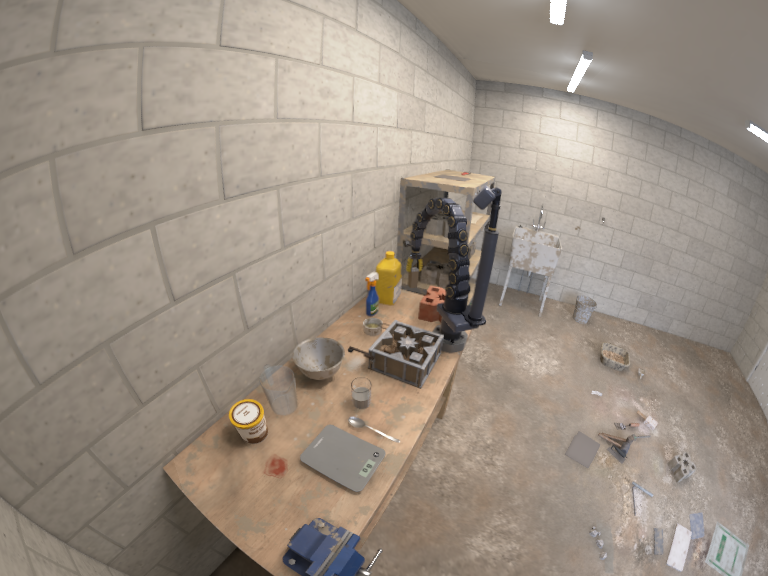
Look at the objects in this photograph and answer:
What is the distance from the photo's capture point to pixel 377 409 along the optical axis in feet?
3.237

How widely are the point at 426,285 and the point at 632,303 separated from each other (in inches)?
122.62

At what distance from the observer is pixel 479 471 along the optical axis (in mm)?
1551

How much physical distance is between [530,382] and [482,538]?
4.627 feet

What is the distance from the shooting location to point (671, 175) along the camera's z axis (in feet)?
6.955

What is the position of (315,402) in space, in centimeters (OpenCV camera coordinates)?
(-24.6, 41.1, 99.8)

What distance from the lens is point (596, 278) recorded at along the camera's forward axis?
10.202 ft

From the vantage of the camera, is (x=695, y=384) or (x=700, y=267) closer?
(x=695, y=384)

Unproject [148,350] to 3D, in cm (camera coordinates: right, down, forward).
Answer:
(-62.7, 16.6, 60.8)

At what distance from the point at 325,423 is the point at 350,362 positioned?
1.055ft

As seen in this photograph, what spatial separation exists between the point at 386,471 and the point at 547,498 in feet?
4.449

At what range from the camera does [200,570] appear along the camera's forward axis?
30.31 inches

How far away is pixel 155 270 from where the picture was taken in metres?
0.596

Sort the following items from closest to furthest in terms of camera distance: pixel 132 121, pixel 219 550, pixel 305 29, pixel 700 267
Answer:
pixel 132 121 → pixel 305 29 → pixel 219 550 → pixel 700 267

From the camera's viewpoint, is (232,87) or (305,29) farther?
(305,29)

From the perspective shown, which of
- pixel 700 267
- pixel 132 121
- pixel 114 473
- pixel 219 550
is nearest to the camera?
pixel 132 121

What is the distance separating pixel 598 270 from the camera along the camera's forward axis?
3060 mm

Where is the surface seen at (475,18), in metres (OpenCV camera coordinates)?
(0.554, -1.631, 1.219)

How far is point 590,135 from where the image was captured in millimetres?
2491

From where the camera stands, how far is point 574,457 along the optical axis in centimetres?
153.5

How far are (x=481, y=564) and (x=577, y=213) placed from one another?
11.518 ft

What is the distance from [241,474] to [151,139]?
0.942m

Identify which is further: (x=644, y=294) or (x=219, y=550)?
(x=644, y=294)
